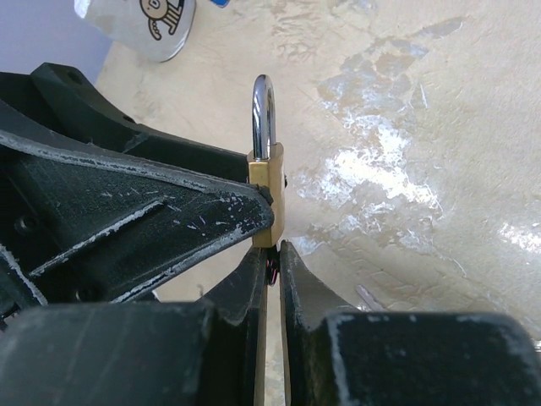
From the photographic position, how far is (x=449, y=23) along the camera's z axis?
0.237 meters

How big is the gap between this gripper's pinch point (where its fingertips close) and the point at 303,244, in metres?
0.121

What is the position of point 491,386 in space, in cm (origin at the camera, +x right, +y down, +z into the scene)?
(1.9, 1.6, 2.9)

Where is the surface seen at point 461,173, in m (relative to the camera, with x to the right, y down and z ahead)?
(0.117, -0.022, 0.211)

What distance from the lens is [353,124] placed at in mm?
265

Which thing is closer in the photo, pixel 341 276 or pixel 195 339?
pixel 195 339

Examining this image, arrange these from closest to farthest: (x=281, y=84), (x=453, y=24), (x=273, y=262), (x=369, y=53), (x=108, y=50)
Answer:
(x=273, y=262)
(x=453, y=24)
(x=369, y=53)
(x=281, y=84)
(x=108, y=50)

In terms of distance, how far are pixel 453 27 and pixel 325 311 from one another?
9.79 inches

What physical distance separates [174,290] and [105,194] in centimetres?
26.1

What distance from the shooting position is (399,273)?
0.721 ft

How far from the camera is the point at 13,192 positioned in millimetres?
109

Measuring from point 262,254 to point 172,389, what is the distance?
9.4cm

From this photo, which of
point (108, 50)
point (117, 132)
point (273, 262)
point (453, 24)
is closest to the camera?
point (273, 262)

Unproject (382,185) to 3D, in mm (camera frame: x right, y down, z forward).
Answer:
(76, -16, 240)

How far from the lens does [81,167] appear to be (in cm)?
10.6

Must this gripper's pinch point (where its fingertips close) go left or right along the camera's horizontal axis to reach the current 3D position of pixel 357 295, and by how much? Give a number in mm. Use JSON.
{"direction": "right", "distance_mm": 58}

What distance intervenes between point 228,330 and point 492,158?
0.711ft

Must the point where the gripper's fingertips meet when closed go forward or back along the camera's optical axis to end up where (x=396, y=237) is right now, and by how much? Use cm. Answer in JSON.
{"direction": "forward", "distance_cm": 7.7}

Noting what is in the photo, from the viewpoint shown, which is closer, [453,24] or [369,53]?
[453,24]

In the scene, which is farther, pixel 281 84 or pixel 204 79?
pixel 204 79

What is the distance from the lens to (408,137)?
23.6cm

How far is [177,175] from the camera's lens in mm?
105

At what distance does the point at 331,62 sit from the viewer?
0.292 meters

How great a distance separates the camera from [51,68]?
14.6cm

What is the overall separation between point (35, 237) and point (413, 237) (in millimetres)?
204

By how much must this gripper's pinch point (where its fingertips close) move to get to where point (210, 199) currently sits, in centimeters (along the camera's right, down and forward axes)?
(-2.0, -2.1, -4.3)

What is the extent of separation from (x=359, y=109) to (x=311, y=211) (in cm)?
9.0
